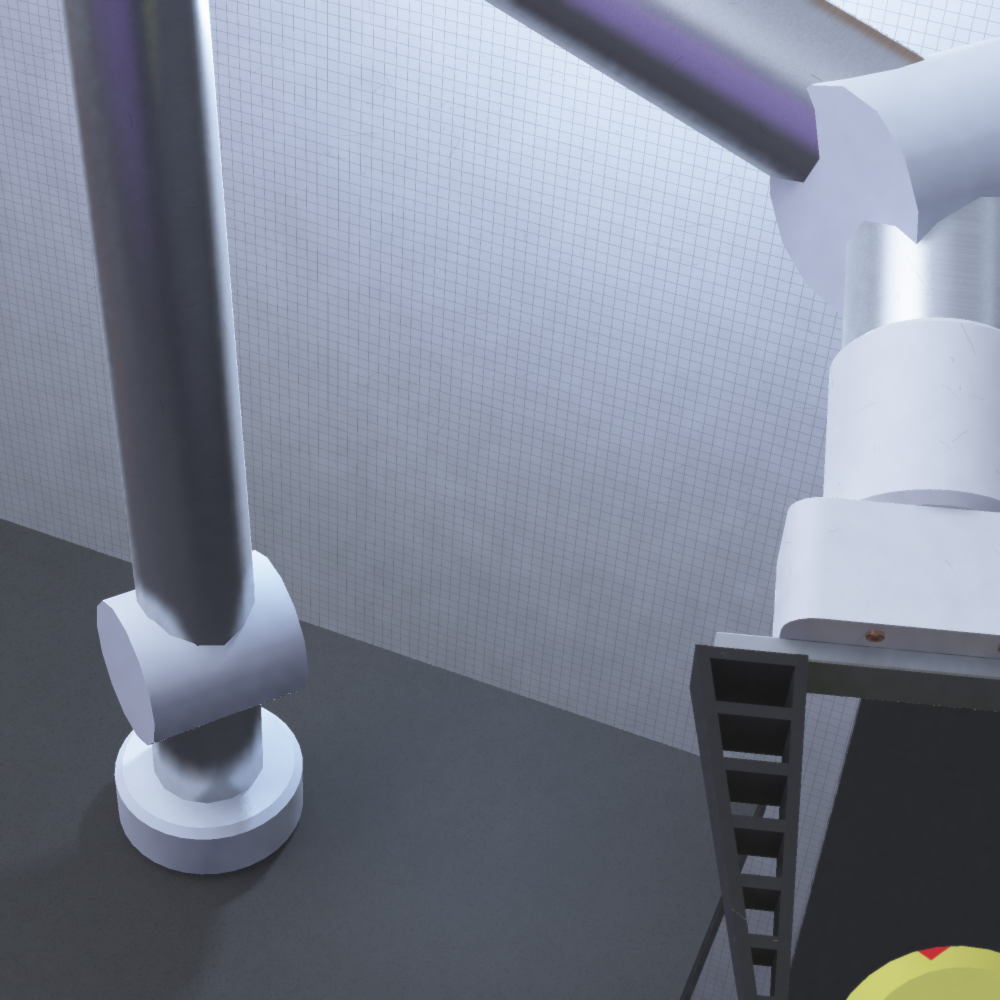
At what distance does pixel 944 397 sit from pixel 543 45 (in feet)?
2.406

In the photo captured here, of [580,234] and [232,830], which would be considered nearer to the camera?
[232,830]

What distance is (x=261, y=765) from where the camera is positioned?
97.7 cm

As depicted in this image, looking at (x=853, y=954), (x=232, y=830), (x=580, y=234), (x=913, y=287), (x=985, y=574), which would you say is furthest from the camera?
(x=853, y=954)

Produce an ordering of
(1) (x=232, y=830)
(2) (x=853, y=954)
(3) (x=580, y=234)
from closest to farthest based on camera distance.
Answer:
(1) (x=232, y=830), (3) (x=580, y=234), (2) (x=853, y=954)

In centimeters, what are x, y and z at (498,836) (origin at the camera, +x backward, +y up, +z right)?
(-100.1, -17.2, -0.1)

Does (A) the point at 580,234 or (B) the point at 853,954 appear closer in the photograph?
(A) the point at 580,234

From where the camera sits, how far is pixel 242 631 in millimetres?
900

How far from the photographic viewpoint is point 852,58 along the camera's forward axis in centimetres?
58.3

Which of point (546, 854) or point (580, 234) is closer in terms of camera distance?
point (546, 854)

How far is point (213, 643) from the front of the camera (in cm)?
89.3

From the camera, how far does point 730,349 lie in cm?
129.9

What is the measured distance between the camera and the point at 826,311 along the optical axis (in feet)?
4.106

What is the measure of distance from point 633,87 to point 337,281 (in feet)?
2.601

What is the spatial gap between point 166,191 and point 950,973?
460 mm

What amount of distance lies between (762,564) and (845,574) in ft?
2.939

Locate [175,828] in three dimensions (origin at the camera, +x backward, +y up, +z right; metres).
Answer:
(-0.951, -0.159, -0.157)

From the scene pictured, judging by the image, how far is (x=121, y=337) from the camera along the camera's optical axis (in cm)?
79.7

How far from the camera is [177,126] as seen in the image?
0.739 m

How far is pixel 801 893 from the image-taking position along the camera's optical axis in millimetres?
1604

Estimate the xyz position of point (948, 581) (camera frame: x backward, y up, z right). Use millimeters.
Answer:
(-511, -21, 117)

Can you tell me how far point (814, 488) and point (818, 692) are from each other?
819 mm
